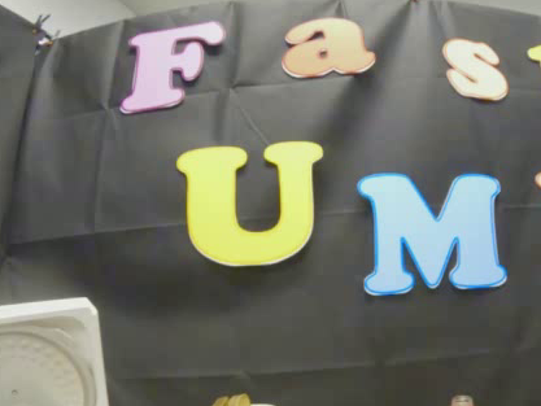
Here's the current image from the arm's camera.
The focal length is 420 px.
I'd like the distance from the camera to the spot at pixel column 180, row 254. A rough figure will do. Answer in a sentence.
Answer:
I'd estimate 0.98 m.
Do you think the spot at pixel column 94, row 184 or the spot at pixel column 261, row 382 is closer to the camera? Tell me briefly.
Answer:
Should be the spot at pixel column 261, row 382.
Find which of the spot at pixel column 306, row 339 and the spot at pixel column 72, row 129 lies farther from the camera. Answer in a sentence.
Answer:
The spot at pixel column 72, row 129 is deeper.
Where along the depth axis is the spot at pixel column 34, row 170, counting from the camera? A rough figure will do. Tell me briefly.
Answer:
Looks like 1.07 m.
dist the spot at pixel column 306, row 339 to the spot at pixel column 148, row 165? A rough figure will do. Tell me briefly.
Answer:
Looks like 0.64 m.
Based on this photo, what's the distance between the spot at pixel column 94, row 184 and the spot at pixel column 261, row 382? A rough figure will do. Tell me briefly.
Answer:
Looks like 0.73 m.
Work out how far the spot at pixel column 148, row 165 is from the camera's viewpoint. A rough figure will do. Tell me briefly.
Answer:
Approximately 1.05 m.
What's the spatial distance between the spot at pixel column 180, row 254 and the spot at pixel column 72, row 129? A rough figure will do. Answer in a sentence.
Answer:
It's about 0.56 m.
